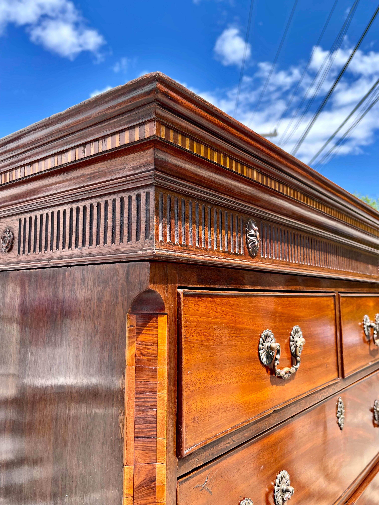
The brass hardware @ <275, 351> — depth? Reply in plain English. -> It's roughly 79.1 centimetres from the lens.
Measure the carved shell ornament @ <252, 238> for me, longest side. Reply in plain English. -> It's 5.8 centimetres long.
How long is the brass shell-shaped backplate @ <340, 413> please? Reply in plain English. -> It's about 6.7 centimetres long.
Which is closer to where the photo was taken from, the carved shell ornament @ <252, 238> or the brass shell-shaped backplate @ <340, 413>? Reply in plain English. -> The carved shell ornament, it seems.
